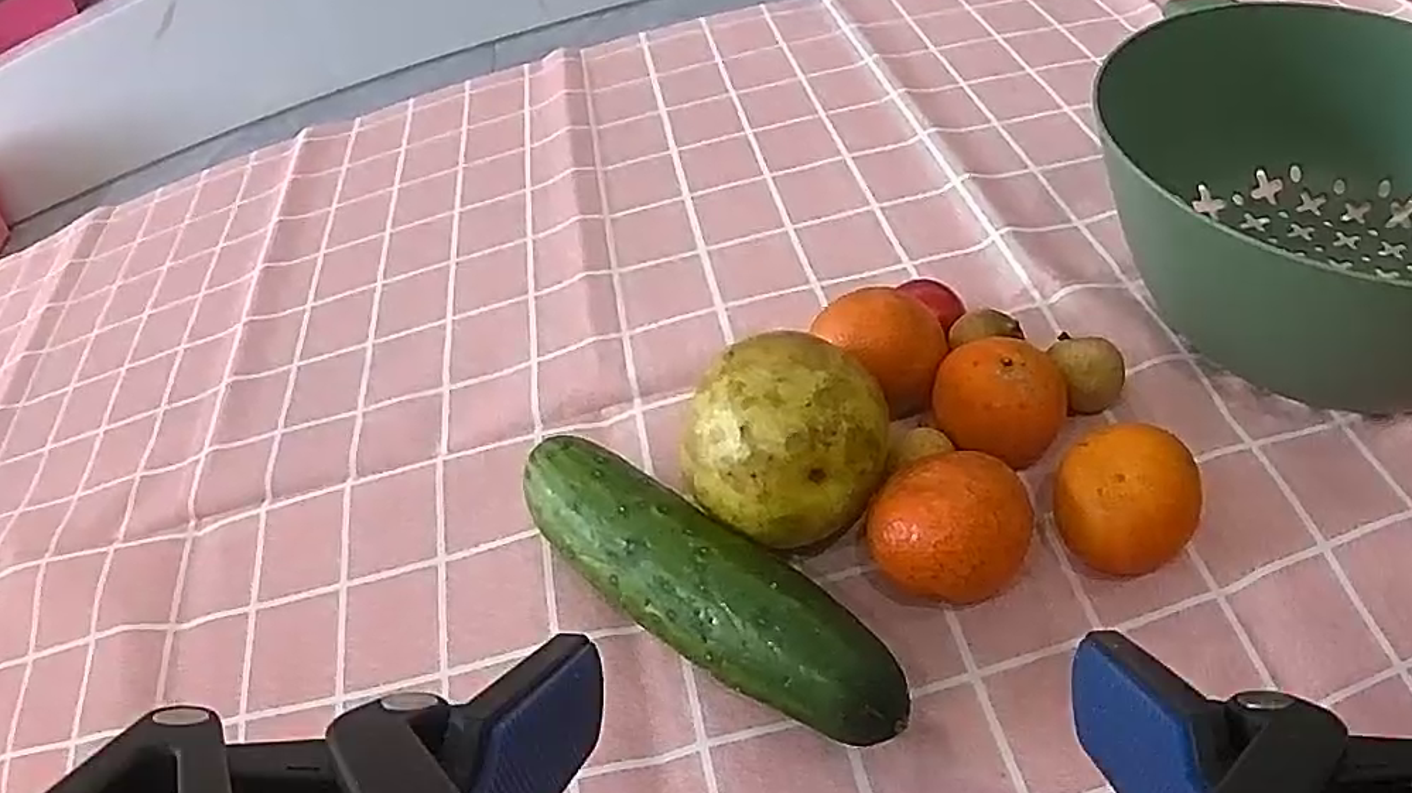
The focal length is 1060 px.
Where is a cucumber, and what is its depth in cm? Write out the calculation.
Position in the image: (686, 576)
Opposite edges: (677, 650), (749, 540)
Apparent size = √((749 − 677)² + (650 − 540)²) = 131 px
Physical size ≈ 3.6 cm
Depth = focal length × physical size / apparent size = 1060 × 3.6 / 131 = 29.1 cm
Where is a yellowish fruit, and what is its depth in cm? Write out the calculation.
Position in the image: (787, 421)
Opposite edges: (735, 527), (836, 347)
Apparent size = √((836 − 735)² + (527 − 347)²) = 206 px
Physical size ≈ 5.9 cm
Depth = focal length × physical size / apparent size = 1060 × 5.9 / 206 = 30.4 cm
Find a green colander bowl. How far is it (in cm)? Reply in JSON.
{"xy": [1361, 211], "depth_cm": 41.2}
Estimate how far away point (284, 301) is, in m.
0.464
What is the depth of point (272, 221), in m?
0.524
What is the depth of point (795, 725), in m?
0.279
